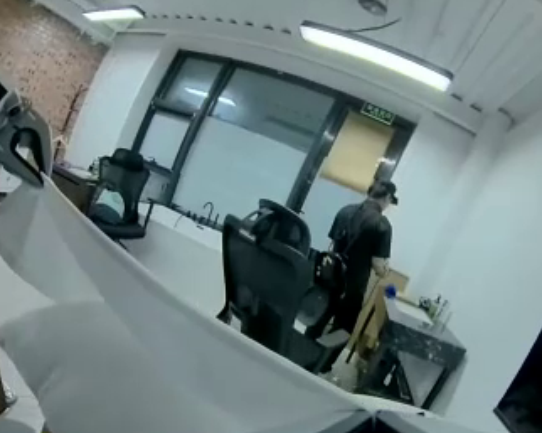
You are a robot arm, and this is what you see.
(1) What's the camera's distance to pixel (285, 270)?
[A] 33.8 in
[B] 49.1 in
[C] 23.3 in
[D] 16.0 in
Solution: [A] 33.8 in
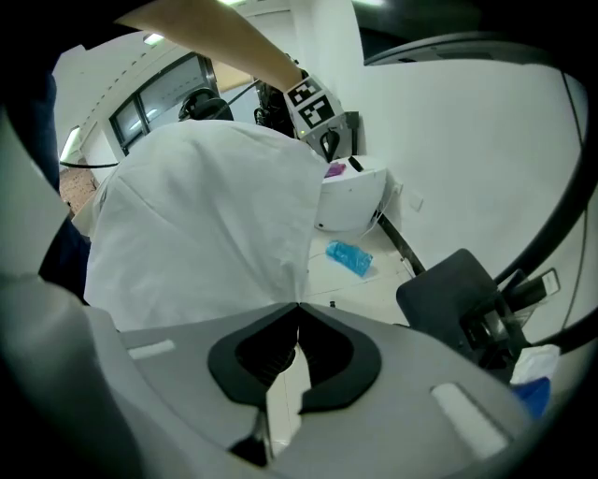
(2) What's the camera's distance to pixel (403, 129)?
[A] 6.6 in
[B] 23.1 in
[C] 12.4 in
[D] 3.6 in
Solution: [B] 23.1 in
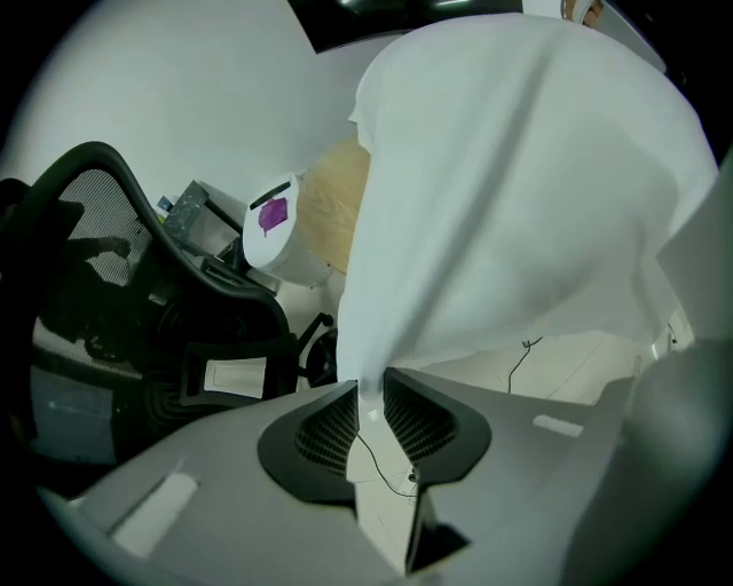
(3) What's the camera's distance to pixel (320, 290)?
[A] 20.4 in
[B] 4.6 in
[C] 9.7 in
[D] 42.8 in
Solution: [D] 42.8 in
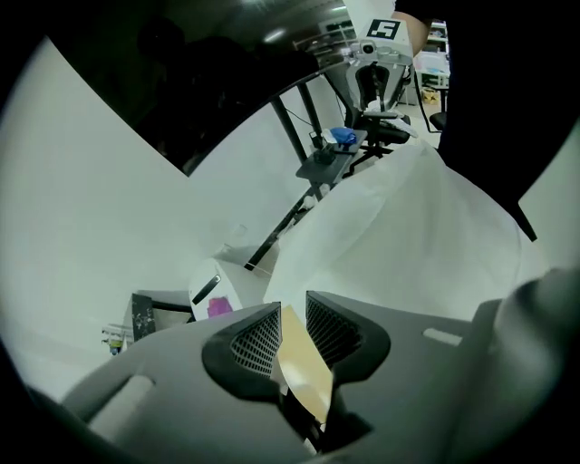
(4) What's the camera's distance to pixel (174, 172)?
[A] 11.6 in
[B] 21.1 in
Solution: [B] 21.1 in
